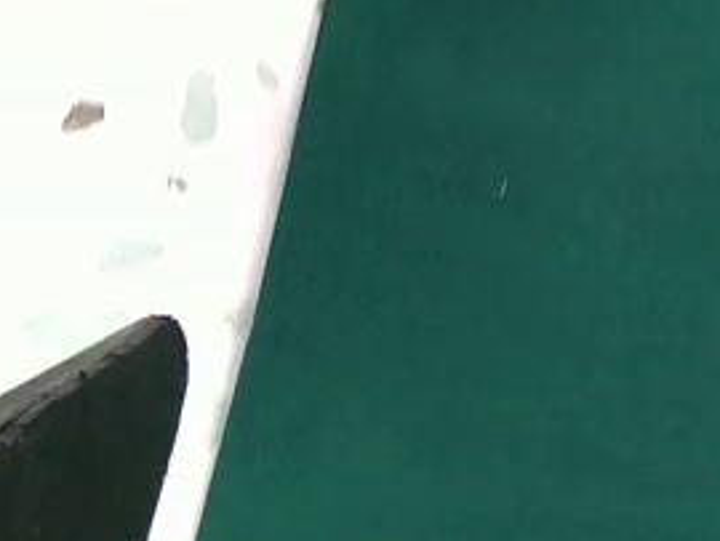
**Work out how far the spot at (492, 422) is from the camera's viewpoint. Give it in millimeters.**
The depth is 257mm.

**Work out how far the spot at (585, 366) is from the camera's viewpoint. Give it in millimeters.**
The depth is 253mm.

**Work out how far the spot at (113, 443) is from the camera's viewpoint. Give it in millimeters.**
The depth is 131mm.

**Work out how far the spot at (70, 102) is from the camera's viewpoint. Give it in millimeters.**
The depth is 225mm.

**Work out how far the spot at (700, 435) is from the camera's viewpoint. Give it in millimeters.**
The depth is 262mm.

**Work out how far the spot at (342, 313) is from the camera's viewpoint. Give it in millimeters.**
The depth is 245mm.

